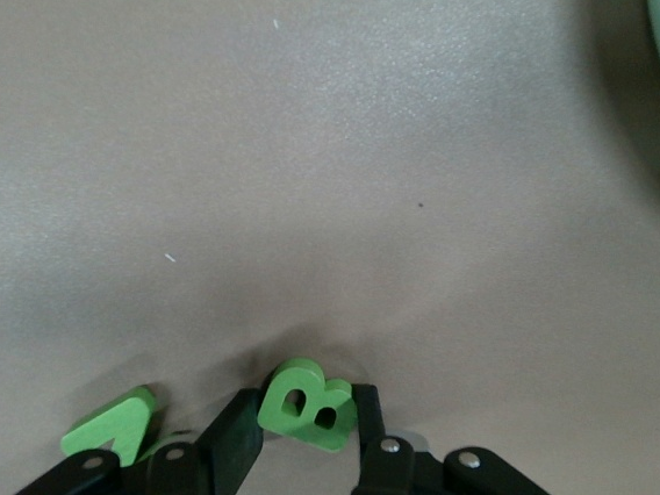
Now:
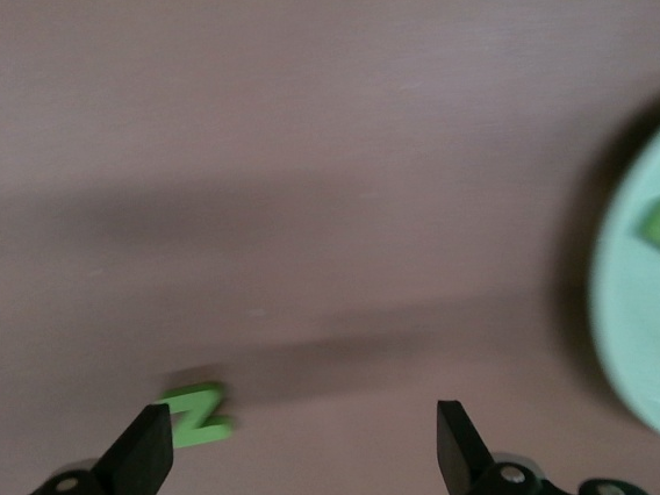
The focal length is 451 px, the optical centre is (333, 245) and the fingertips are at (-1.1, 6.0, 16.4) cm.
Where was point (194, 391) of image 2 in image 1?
[119, 403]
